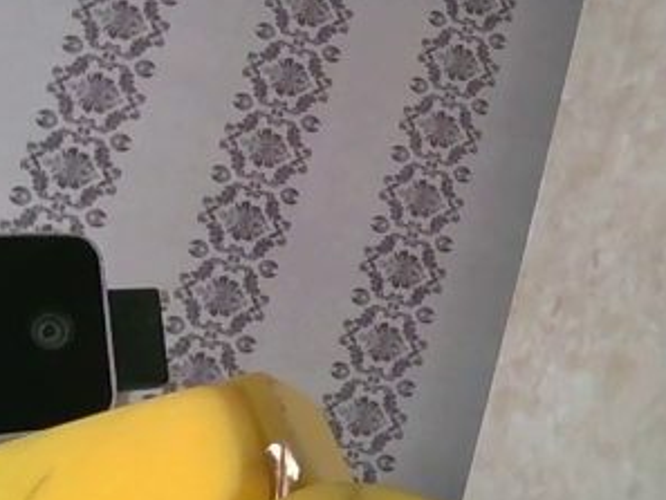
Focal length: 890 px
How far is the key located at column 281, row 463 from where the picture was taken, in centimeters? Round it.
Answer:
10 centimeters.
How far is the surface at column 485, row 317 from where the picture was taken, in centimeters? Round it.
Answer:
72 centimeters.
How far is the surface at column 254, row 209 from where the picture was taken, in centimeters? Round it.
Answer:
69 centimeters.
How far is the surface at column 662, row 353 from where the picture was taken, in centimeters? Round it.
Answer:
46 centimeters.
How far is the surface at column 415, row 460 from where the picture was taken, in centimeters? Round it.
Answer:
70 centimeters.
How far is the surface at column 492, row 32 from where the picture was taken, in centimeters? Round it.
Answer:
73 centimeters.
